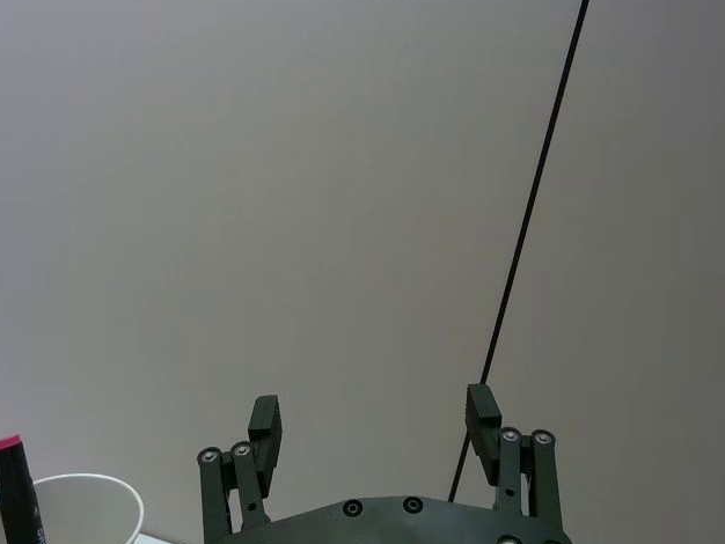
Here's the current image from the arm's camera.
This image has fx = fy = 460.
**Question:** What's the straight distance from the spot at pixel [86, 168] over to the spot at pixel [612, 373], in m?
**Answer:** Best guess: 0.418m.

**Question:** the depth at the spot at pixel [350, 38], in m?
**Answer:** 0.300m.

**Question:** Distance from camera: which is greater, the spot at pixel [162, 333] or the spot at pixel [612, 373]?
**Answer:** That would be the spot at pixel [162, 333].

**Question:** depth from camera for the spot at pixel [591, 441]
Measure in m.
**Answer:** I'd say 0.316m.

